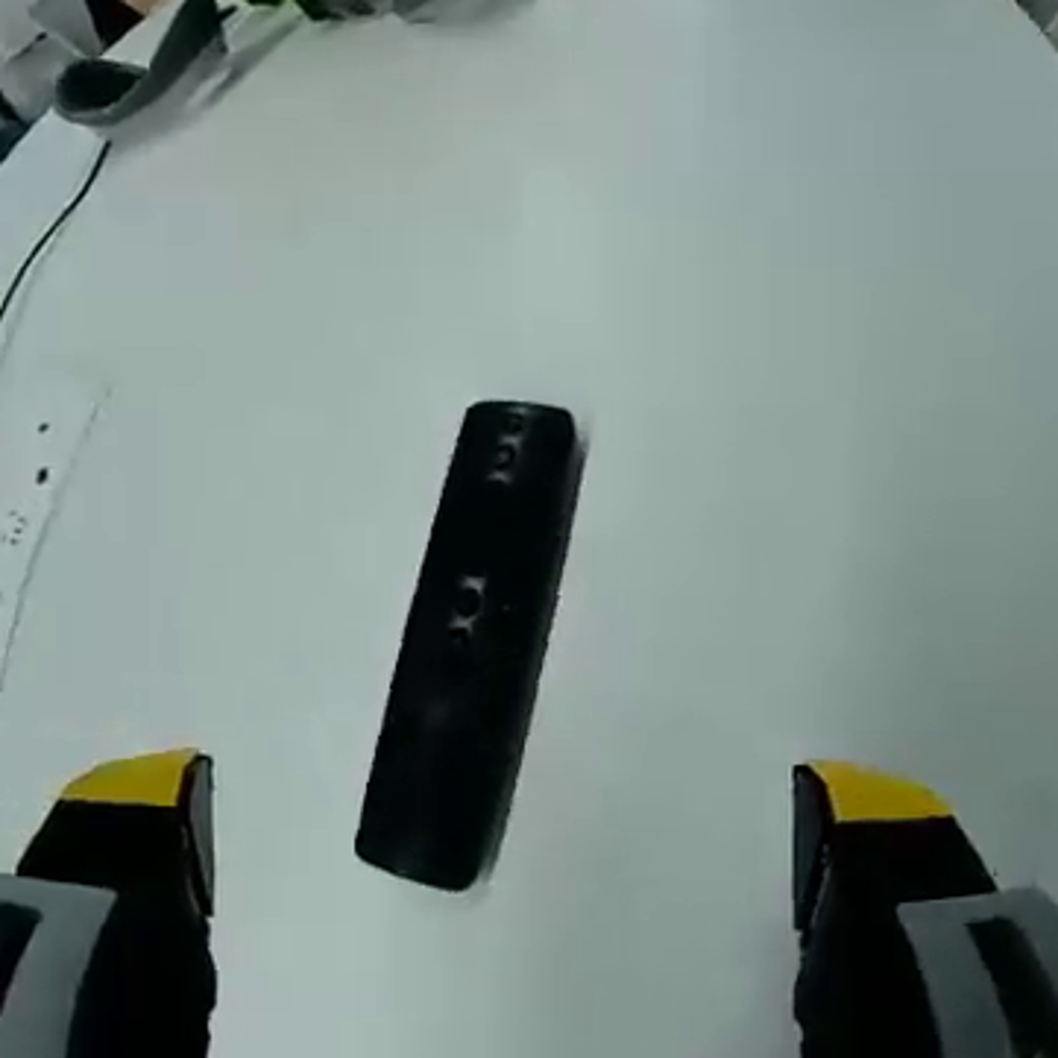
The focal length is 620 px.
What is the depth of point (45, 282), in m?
0.344
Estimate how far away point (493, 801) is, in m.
0.155
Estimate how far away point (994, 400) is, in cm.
17.2
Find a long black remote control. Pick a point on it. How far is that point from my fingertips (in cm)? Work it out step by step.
Where the fingertips would meet: at (495, 695), depth ≈ 12.4 cm
Long black remote control: at (455, 728), depth ≈ 16.2 cm
Forward = object depth − fingertip depth = 16.2 − 12.4 = 3.8 cm
Right of the fingertips ≈ -1.2 cm
Down from the fingertips ≈ 2.6 cm
Distance = √(forward² + right² + down²) = √(3.8² + (-1.2)² + 2.6²) = 4.8 cm
